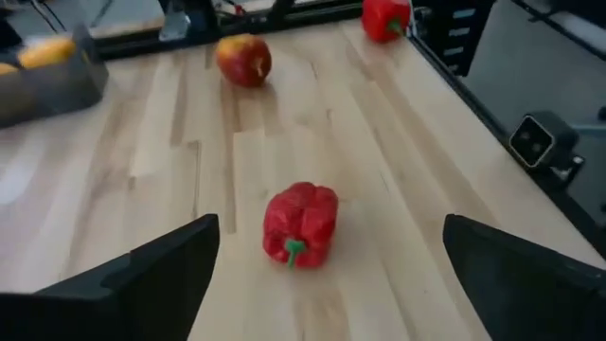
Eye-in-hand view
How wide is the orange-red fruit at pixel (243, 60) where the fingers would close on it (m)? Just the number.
0.082
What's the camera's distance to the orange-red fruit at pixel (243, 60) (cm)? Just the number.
43.9
